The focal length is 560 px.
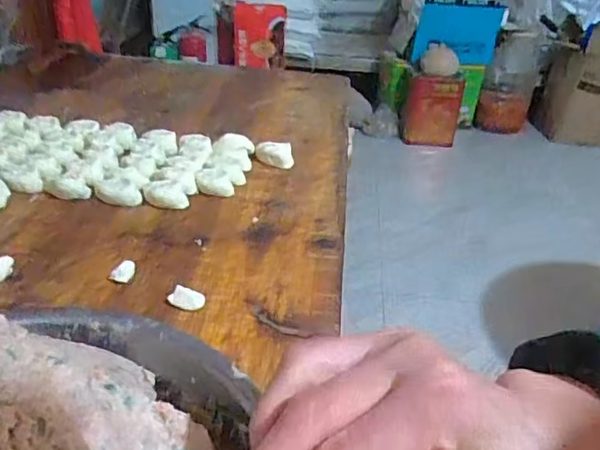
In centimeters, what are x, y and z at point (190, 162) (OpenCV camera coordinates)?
(-12.8, -7.3, 65.4)

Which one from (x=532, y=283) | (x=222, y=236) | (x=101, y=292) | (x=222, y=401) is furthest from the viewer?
(x=532, y=283)

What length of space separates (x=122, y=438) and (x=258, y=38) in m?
2.636

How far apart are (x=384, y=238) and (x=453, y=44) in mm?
1041

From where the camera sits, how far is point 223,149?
26.69 inches

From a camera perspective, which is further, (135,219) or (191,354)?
(135,219)

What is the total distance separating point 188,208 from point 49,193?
0.494ft

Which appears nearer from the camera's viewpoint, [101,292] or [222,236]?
[101,292]

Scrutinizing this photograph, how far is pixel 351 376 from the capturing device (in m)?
0.224

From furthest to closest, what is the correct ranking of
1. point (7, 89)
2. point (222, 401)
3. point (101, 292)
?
point (7, 89) → point (101, 292) → point (222, 401)

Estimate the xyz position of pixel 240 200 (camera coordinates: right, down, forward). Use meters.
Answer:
(-0.067, -0.028, 0.630)

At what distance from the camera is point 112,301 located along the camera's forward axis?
47.0 centimetres

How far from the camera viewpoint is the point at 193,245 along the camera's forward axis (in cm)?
53.9

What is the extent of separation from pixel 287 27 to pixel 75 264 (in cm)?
243.6

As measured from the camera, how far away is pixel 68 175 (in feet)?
1.979

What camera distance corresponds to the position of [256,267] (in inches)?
20.61

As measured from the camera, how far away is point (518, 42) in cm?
251.5

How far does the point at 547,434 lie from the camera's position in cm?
22.8

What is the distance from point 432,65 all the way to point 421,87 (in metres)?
0.106

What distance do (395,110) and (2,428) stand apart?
248.9 cm

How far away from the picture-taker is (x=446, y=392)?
19.9 cm

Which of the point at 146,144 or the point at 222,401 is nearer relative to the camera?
the point at 222,401

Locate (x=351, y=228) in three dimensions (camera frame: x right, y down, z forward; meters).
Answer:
(0.183, 0.013, 2.002)
